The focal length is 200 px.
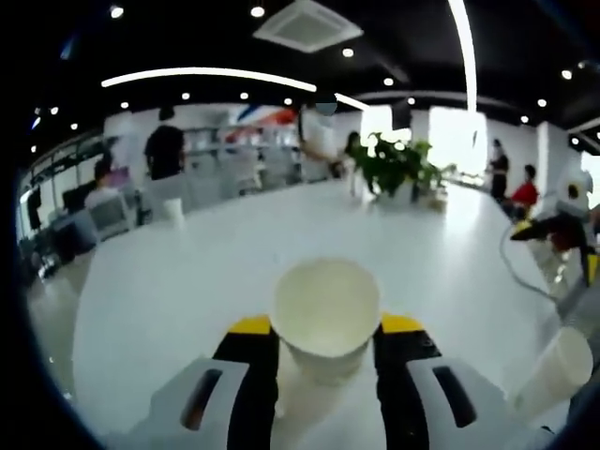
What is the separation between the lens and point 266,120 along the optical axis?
4.78 metres

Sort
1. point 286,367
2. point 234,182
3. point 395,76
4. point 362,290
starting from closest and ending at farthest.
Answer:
1. point 362,290
2. point 286,367
3. point 234,182
4. point 395,76

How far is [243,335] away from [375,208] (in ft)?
2.34

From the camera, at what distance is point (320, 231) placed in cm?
53.4

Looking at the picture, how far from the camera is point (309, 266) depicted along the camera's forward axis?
0.12 meters

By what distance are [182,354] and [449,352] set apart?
33.1cm

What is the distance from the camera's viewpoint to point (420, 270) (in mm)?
350

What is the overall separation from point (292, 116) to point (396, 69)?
3369 millimetres

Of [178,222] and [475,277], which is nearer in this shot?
[475,277]

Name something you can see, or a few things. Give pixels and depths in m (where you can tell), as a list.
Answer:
- white table [187,281]: 0.302 m
- potted plant [398,169]: 0.651 m
- cable [505,260]
- white paper cup [325,302]: 0.112 m

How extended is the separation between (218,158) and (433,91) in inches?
206.39

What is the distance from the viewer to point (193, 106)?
3317 millimetres

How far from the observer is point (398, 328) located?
85 mm

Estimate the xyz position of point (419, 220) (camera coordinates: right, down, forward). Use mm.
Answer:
(338, -32, 616)

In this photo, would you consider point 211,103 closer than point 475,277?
No

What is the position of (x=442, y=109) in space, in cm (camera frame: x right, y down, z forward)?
(312.9, -310.0, 368.6)

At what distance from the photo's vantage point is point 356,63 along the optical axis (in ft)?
9.12

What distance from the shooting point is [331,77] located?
3.56 metres
